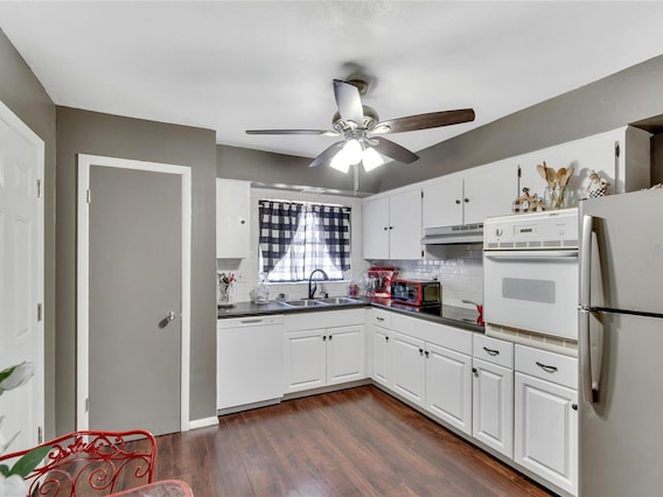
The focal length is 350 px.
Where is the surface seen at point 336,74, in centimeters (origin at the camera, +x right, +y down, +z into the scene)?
(3, -103, 206)

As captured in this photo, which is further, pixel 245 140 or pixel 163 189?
pixel 245 140

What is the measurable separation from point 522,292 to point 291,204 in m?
2.61

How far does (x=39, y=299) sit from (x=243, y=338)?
153 cm

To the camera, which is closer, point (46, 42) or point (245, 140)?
point (46, 42)

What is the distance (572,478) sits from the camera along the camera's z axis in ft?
6.52

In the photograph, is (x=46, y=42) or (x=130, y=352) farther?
(x=130, y=352)

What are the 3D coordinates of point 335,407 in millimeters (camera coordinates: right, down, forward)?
(35, 1478, 3239)

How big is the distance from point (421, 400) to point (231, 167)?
2779mm

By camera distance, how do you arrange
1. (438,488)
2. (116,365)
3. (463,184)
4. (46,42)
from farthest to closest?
(463,184), (116,365), (438,488), (46,42)

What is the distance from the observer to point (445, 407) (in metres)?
2.81

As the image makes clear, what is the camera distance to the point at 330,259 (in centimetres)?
437

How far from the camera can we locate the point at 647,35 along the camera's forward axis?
1.74 metres

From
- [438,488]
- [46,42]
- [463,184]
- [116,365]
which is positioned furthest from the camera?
[463,184]

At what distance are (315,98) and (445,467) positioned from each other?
2.64 m

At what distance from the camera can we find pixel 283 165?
12.1 ft

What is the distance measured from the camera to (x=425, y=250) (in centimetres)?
353

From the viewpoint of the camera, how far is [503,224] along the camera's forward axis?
2.42 meters

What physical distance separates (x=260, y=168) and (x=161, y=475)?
105 inches

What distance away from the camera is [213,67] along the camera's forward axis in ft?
6.55

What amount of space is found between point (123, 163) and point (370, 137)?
1.89 meters

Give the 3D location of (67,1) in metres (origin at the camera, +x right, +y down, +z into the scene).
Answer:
(-1.13, -1.06, 1.47)

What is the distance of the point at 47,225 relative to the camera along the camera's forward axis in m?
2.21
